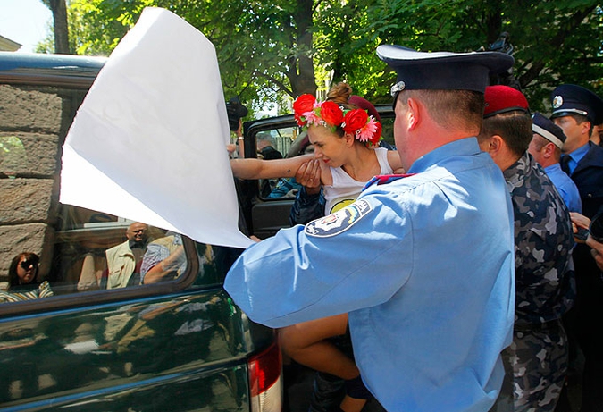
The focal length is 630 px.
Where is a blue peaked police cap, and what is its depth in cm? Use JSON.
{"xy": [443, 68], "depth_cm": 134.9}
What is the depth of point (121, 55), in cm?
126.8
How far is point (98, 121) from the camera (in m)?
1.227
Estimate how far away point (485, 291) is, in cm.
129.2
